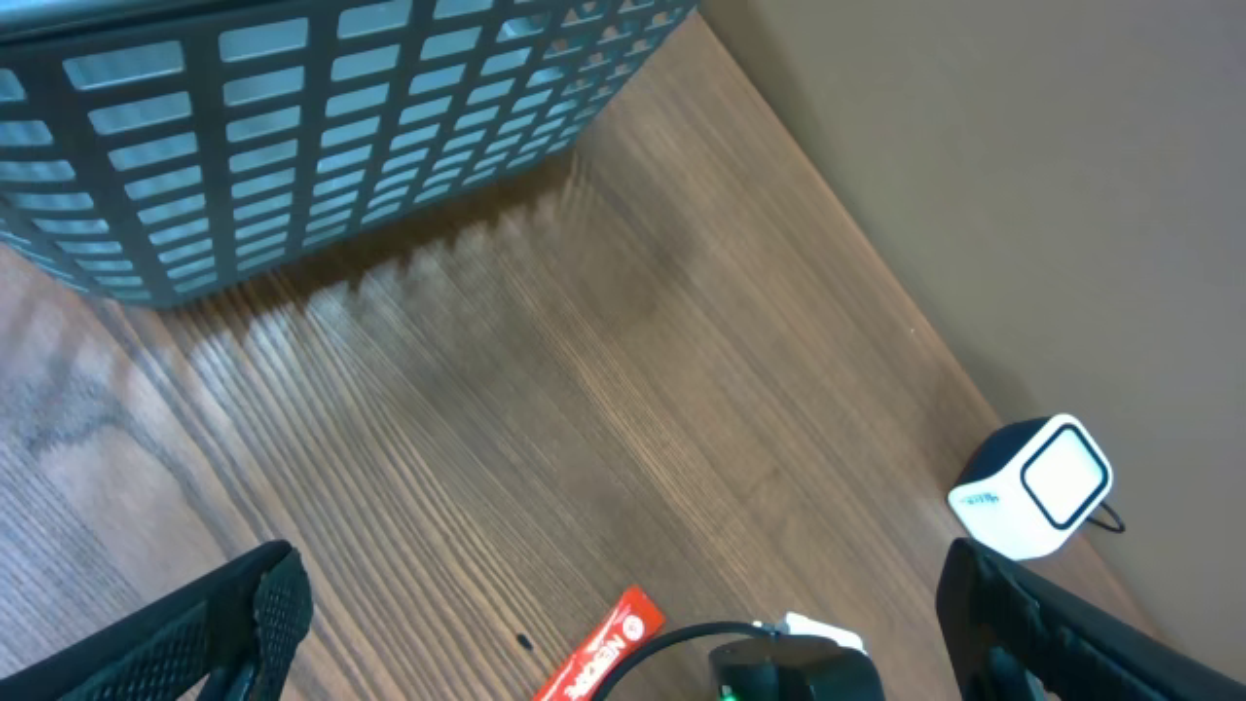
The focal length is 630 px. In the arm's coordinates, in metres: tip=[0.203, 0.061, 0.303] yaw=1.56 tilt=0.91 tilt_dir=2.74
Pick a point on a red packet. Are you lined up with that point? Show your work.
Red packet: pixel (633, 622)
Where the gripper would land if lowered vertically: (375, 584)
Error right in the picture ≈ 0.164 m
Error up in the picture ≈ -0.020 m
Picture right, in the arm's axes = (cos(yaw), sin(yaw)) = (cos(1.56), sin(1.56)) = (0.011, 1.000)
Picture up, in the arm's axes = (-sin(yaw), cos(yaw)) = (-1.000, 0.011)
Move = error right × picture right + error up × picture up = 0.164 × (0.011, 1.000) + (-0.020) × (-1.000, 0.011) = (0.022, 0.164) m
Target = tip + move = (0.203, 0.061) + (0.022, 0.164) = (0.225, 0.225) m
Distance to move = √(0.022² + 0.164²) = 0.165 m
Lined up (within 0.02 m)? 0.165 ≥ 0.02, so no
